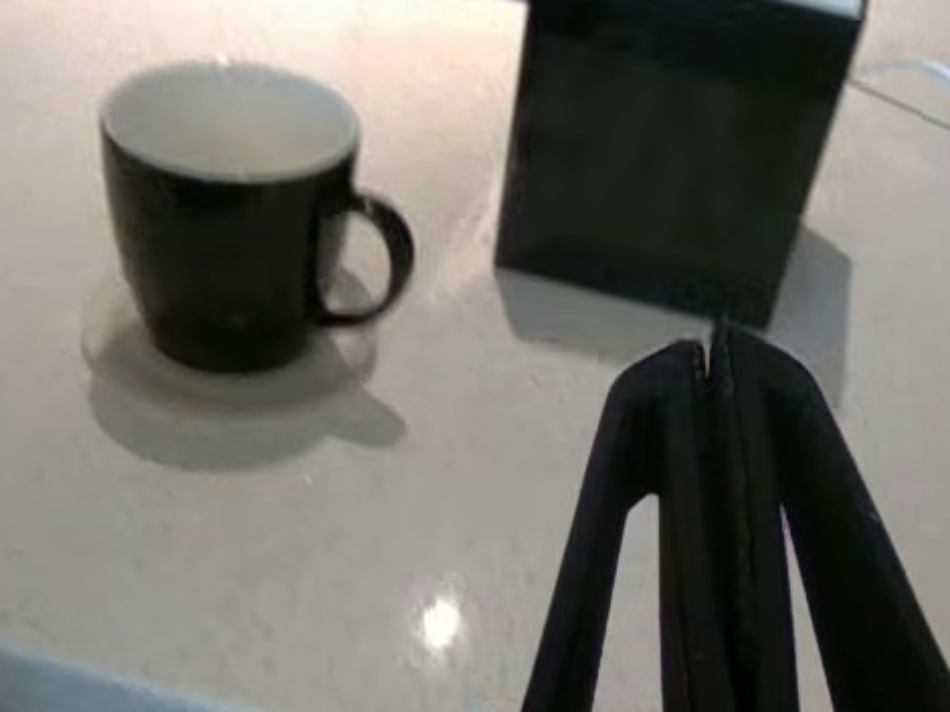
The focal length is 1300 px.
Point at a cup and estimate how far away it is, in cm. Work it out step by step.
Pixel: (235, 211)
Edge pixels: (176, 64), (308, 343)
Apparent span = sqrt((308 - 176)^2 + (343 - 64)^2) = 309 px
Actual span: about 11.2 cm
Depth = focal length * actual span / apparent span = 1300 * 11.2 / 309 = 47.1 cm
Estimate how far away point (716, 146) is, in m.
0.524
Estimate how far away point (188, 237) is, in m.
0.450
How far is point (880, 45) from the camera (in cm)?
83.8
